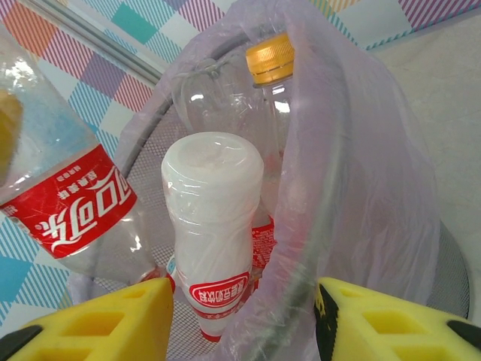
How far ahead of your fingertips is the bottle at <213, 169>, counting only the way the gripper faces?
~6.4 centimeters
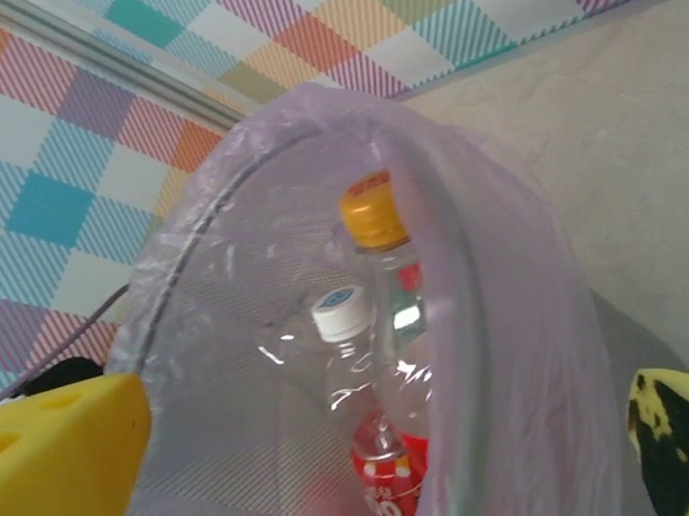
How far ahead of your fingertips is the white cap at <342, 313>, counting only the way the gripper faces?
~14.1 centimeters
